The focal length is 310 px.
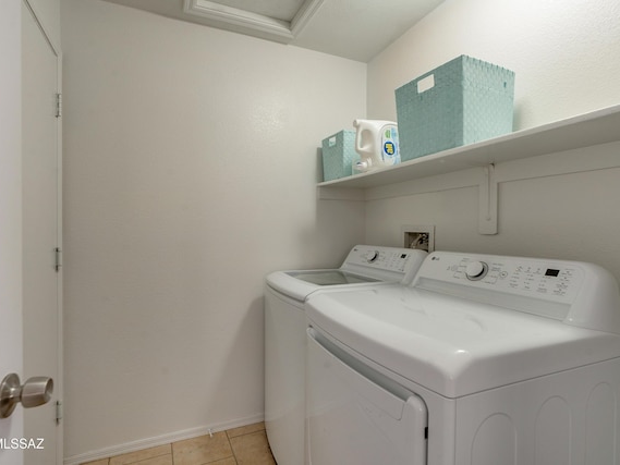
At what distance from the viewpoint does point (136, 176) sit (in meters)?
1.63

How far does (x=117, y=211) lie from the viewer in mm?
1589

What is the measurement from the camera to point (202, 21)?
1.71 metres

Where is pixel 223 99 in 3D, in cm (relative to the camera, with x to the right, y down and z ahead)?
(-51, -79, 180)

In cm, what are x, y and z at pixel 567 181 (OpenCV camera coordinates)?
(89, -18, 111)

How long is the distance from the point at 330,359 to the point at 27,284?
3.60 ft

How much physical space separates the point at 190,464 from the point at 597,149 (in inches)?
85.1

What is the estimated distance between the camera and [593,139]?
0.99m

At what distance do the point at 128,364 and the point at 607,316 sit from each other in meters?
1.98

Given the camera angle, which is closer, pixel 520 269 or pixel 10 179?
pixel 10 179

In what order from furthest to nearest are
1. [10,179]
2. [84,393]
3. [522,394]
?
[84,393] > [522,394] > [10,179]

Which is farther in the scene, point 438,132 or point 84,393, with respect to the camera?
point 84,393

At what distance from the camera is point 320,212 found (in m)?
2.08

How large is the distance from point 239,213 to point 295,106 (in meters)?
0.79

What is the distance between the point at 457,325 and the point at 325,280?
0.85 m

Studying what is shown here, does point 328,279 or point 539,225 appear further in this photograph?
point 328,279

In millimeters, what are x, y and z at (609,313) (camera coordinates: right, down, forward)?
(786, 212, 846)

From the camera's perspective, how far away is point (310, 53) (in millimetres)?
2019

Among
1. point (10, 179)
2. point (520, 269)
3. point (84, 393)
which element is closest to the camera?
point (10, 179)

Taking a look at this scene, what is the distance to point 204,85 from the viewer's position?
1.76 m

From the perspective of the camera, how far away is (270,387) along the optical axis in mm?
1672

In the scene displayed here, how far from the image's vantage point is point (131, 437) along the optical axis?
63.9 inches

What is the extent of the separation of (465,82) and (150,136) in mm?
1518
